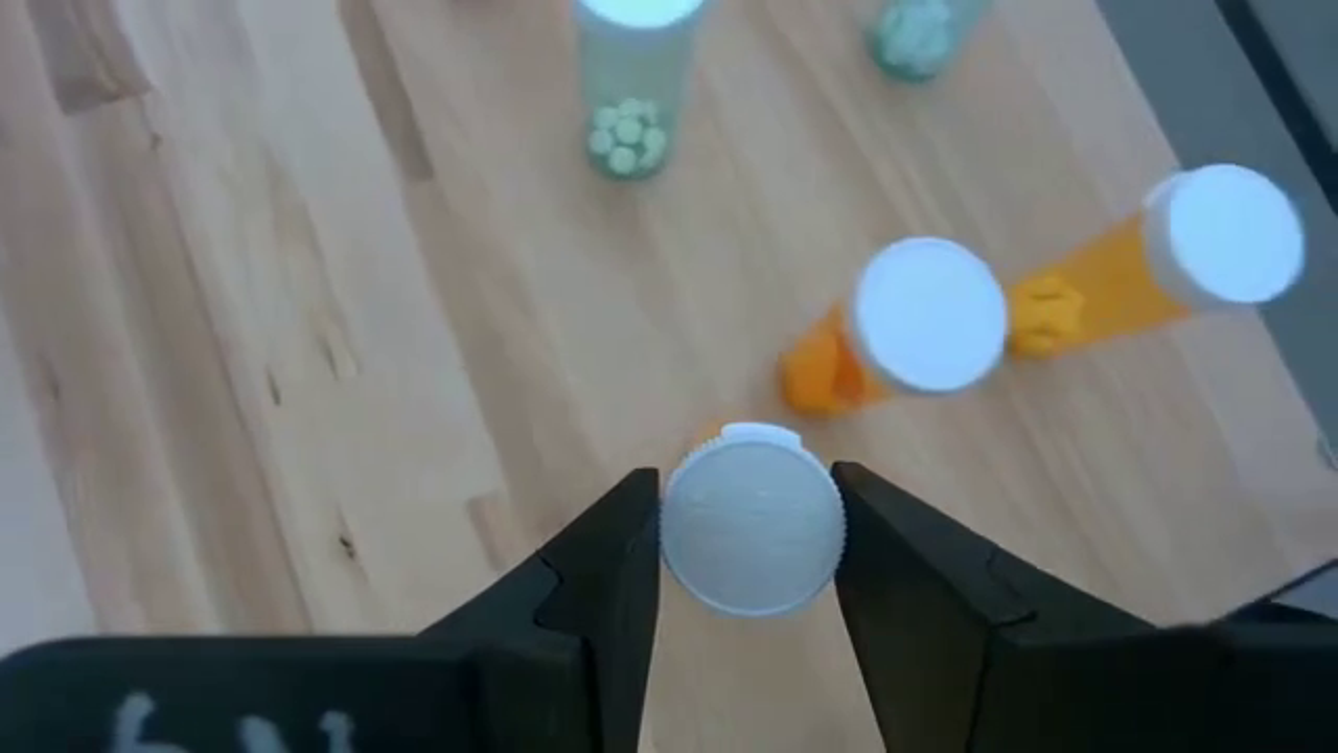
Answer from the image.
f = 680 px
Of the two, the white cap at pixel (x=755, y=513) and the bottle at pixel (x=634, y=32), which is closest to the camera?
The white cap
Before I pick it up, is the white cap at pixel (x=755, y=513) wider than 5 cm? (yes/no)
No
